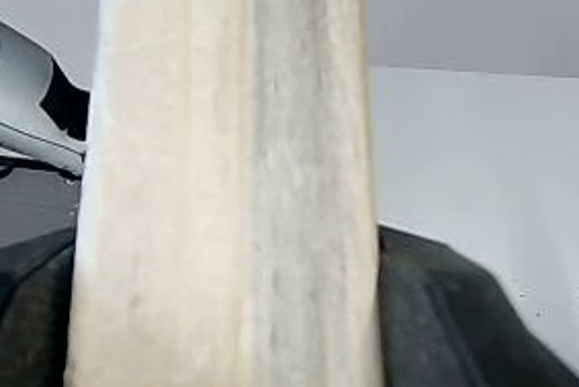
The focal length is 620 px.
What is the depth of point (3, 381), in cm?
6.3
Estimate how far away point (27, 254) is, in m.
0.075
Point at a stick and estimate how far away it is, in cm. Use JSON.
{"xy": [224, 308], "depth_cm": 7.6}
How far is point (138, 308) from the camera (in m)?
0.077
